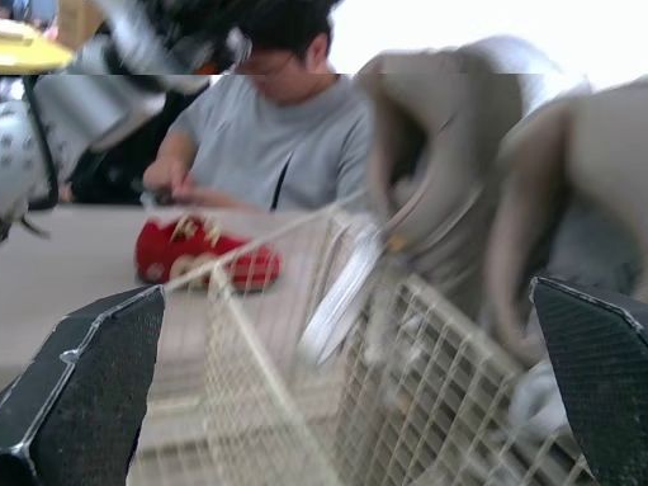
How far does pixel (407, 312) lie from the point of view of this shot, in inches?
~9.8 in.
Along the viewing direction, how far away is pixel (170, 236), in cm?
~52.6 cm.
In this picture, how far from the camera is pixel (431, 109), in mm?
~234 mm.
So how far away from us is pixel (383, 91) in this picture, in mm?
~257 mm.
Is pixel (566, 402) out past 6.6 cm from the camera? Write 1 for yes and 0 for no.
1
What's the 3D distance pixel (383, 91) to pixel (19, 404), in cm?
~23.0 cm.
